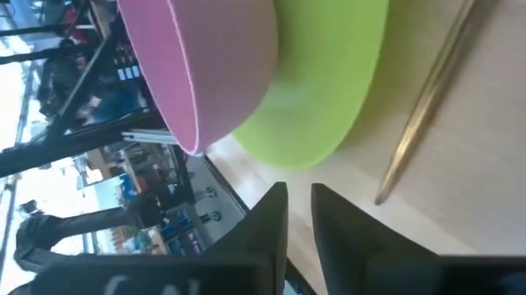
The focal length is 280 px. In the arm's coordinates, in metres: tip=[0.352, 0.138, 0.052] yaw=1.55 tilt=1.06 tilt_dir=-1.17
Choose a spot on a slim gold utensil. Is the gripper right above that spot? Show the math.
Slim gold utensil: pixel (430, 102)
Where the gripper would land: (406, 140)
Gap right in the picture ~ 0.003 m
Gap up in the picture ~ 0.021 m
Picture right, in the arm's axes = (cos(yaw), sin(yaw)) = (cos(1.55), sin(1.55)) = (0.021, 1.000)
Picture up, in the arm's axes = (-sin(yaw), cos(yaw)) = (-1.000, 0.021)
Move = gap right * picture right + gap up * picture up = 0.003 * (0.021, 1.000) + 0.021 * (-1.000, 0.021) = (-0.021, 0.003) m
New position = tip + move = (0.352, 0.138) + (-0.021, 0.003) = (0.331, 0.141) m
Distance to move = sqrt((-0.021)**2 + 0.003**2) = 0.021 m
Lined up (within 0.02 m)? 0.021 >= 0.02, so no
